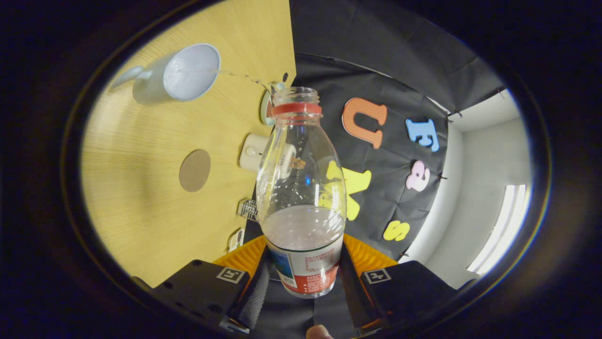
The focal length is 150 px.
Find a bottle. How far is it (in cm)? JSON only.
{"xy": [301, 188], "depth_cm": 8.7}
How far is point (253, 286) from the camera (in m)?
0.058
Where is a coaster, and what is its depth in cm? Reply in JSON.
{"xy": [194, 169], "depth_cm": 26.7}
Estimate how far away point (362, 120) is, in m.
0.846
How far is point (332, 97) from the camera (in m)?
0.799
